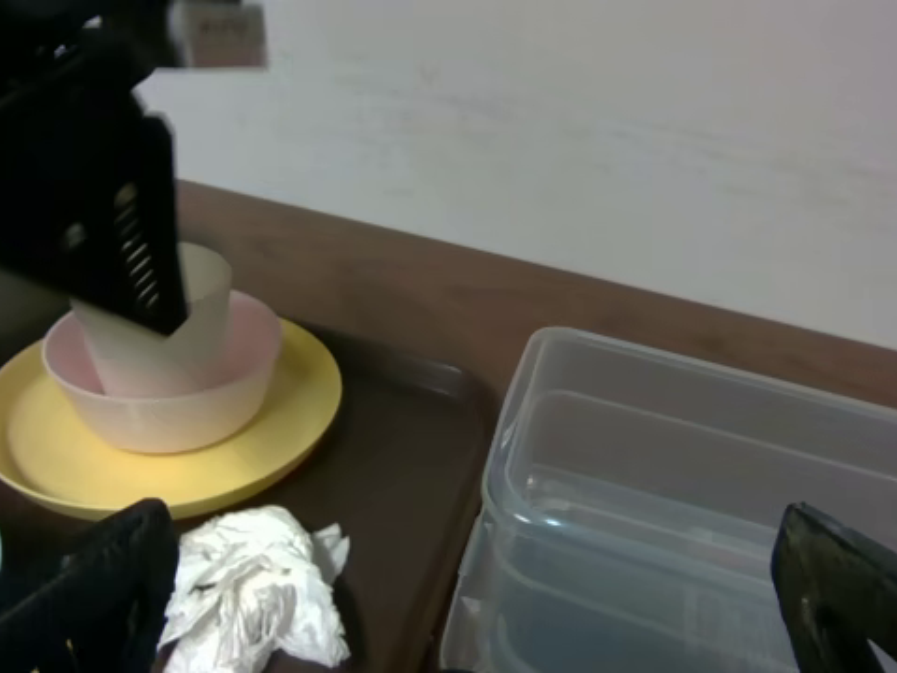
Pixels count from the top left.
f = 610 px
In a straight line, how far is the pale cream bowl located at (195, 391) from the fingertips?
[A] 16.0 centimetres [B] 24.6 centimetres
[B]
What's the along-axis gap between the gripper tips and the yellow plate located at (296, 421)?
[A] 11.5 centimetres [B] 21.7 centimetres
[B]
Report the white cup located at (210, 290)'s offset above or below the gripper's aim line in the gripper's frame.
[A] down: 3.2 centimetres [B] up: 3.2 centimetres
[A]
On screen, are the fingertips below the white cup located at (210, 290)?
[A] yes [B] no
[A]
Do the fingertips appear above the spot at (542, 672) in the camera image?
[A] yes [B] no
[A]
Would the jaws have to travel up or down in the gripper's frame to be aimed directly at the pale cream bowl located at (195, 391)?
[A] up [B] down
[B]
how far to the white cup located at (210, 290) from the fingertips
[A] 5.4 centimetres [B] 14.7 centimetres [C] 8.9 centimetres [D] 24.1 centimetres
[D]
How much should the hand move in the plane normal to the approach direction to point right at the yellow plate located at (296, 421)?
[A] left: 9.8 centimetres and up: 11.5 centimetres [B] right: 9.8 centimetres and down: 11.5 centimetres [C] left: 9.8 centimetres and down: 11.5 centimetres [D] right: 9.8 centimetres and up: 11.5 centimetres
[C]
